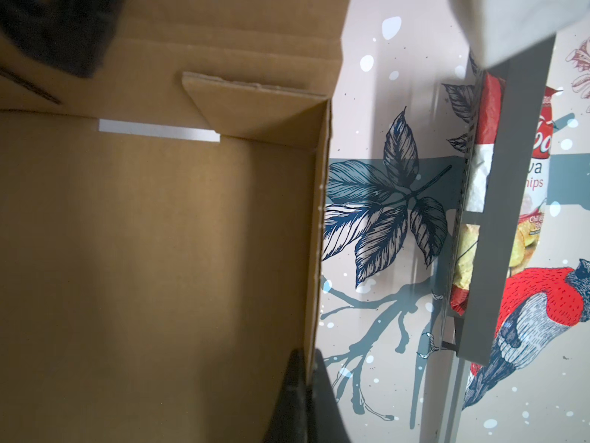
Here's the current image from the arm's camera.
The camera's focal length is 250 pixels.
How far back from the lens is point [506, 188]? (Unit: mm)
283
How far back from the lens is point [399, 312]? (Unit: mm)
523
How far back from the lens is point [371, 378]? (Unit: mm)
568
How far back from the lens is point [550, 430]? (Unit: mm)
508
